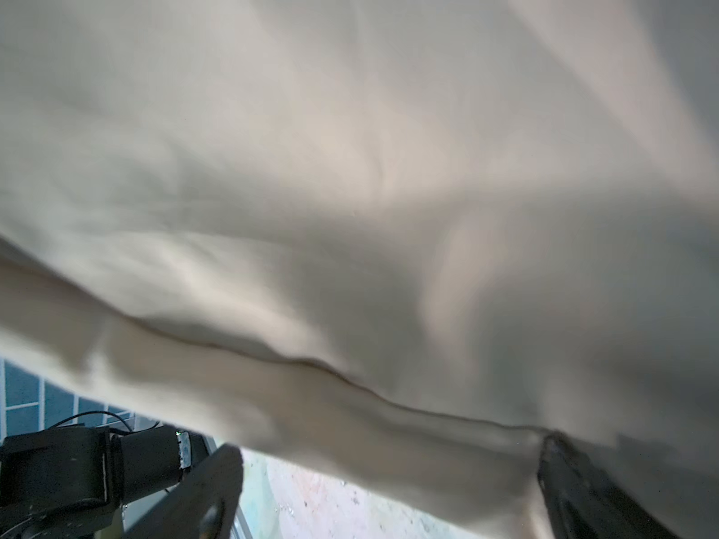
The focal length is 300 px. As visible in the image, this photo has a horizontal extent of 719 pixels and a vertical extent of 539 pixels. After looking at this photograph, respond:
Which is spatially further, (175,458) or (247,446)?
(175,458)

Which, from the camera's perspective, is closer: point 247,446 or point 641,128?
point 641,128

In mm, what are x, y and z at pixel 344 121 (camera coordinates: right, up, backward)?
(-4, 40, -91)

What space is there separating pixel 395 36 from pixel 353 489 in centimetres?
19.4

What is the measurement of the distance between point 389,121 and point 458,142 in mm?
20

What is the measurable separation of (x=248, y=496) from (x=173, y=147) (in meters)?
0.277

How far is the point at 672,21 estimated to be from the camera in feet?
0.193

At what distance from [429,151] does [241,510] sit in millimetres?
323

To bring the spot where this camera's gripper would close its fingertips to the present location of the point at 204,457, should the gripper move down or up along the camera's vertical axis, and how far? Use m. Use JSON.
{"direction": "down", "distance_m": 0.130}

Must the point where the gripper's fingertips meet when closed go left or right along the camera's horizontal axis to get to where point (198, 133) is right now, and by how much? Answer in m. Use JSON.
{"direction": "left", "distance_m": 0.055}

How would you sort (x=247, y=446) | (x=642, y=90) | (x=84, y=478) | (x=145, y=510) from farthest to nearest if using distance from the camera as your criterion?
(x=145, y=510) > (x=84, y=478) > (x=247, y=446) > (x=642, y=90)

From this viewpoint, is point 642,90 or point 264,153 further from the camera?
point 264,153

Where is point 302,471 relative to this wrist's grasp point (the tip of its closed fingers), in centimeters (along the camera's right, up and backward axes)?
(-4.5, -7.4, -11.2)

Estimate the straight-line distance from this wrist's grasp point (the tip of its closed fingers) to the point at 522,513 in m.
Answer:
0.051

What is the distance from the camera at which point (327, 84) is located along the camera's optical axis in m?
0.089

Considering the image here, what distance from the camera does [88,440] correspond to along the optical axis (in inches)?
11.65

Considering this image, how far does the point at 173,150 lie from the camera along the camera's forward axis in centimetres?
9.7

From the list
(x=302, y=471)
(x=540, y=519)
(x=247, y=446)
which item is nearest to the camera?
(x=540, y=519)

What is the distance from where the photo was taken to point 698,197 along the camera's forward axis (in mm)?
59

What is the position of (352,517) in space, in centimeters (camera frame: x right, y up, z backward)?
(-0.4, -13.1, -16.7)

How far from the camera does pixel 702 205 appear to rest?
0.059m

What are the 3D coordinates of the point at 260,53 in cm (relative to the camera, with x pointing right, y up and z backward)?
(-2.7, 5.7, -9.1)

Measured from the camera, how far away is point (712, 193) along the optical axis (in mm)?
58

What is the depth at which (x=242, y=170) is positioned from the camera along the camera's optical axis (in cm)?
9.8

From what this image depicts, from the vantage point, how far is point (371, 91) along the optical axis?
8.7 cm

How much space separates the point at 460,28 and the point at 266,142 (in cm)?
6.1

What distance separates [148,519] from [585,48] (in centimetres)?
13.7
